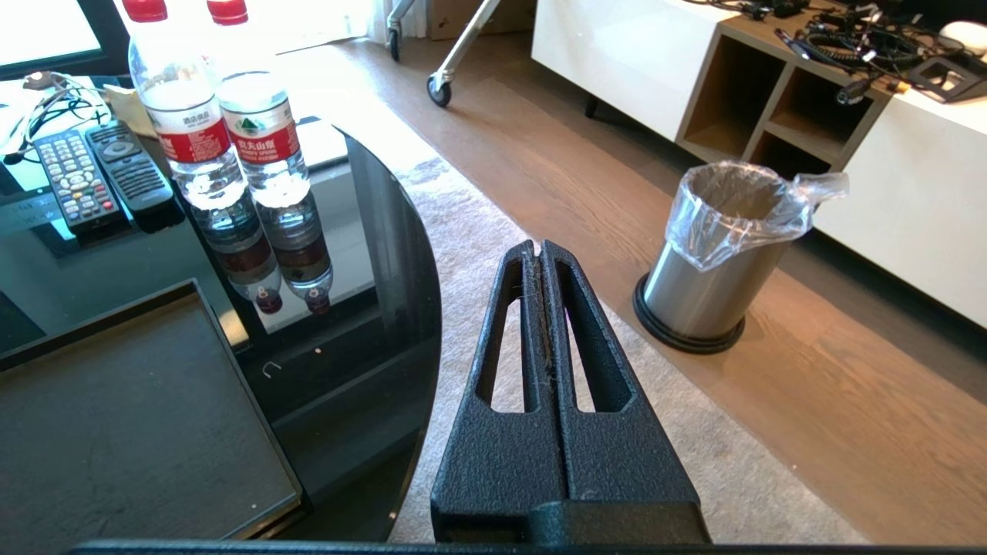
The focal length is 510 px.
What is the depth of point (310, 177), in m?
0.59
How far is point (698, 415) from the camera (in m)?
0.91
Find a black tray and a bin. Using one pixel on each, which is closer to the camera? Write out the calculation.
Black tray: at (142, 457), depth ≈ 36.0 cm
Bin: at (704, 276), depth ≈ 87.9 cm
Compare the depths: 36.0 < 87.9
Answer: black tray
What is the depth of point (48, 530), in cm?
32.4
